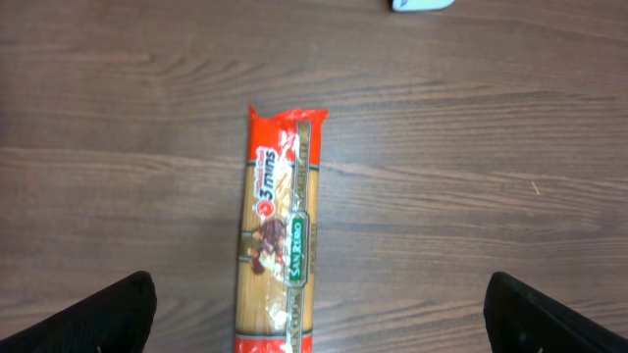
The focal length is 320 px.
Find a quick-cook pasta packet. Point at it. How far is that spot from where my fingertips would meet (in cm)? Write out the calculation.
Where the fingertips would meet: at (311, 290), depth ~ 9.5 cm
Quick-cook pasta packet: at (278, 240), depth ~ 33.8 cm
Forward = object depth - fingertip depth = 33.8 - 9.5 = 24.3 cm
Right of the fingertips ~ -3.8 cm
Down from the fingertips ~ 3.3 cm
Distance = sqrt(forward**2 + right**2 + down**2) = sqrt(24.3**2 + (-3.8)**2 + 3.3**2) = 24.8 cm
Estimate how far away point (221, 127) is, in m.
0.378
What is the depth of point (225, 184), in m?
0.371
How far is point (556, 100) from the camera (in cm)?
44.0
